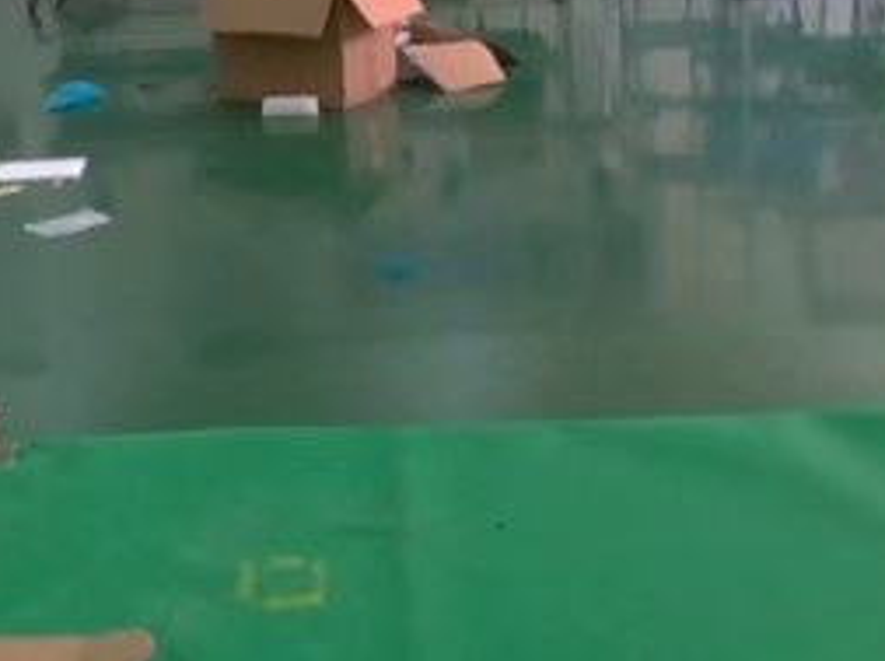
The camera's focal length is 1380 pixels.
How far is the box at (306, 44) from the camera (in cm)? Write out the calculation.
Physical size ≈ 58.4 cm
Edges: (216, 48), (398, 40)
Size in pixels = √((398 − 216)² + (48 − 40)²) = 182 px
Distance from the camera = focal length × physical size / size in pixels = 1380 × 58.4 / 182 = 442.8 cm
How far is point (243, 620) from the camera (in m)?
0.60
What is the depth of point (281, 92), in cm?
426.9
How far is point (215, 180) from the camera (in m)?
3.96
